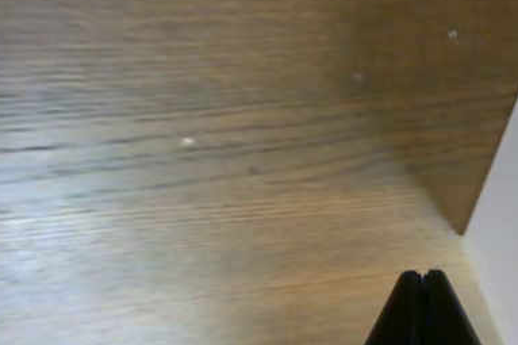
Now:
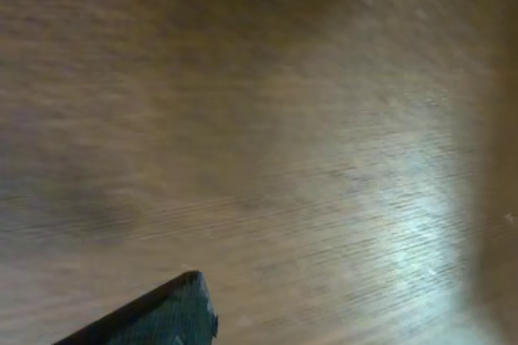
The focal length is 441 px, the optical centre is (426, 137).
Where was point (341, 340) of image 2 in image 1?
[257, 123]
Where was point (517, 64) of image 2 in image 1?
out of view
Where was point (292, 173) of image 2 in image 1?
out of view
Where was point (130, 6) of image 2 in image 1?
out of view
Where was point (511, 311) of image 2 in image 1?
[459, 147]
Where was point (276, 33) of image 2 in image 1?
out of view
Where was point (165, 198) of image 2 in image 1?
out of view
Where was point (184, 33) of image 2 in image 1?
out of view
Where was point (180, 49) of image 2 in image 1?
out of view
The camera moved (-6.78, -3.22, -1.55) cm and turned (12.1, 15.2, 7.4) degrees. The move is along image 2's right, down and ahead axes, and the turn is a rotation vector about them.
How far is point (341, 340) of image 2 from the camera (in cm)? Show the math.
In image 1: (257, 123)
Lens distortion: small
Without the rotation = (257, 123) rotated by (-12.1, -15.2, -7.4) degrees = (103, 257)
Parallax in x = 103 - 341 = -238 px
Pixels from centre = 103 - 426 = -323 px
Depth = (focal length · move right - pixels from centre · move ahead) / parallax = (441 · (-6.78) - (-323) · (-1.55)) / (-238) = (-2989.98 - 500.65) / (-238) = -3490.63 / (-238) = 14.7 cm
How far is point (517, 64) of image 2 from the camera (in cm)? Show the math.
In image 1: out of view, so can't triangulate
Estimated depth ≈ 14.5 cm
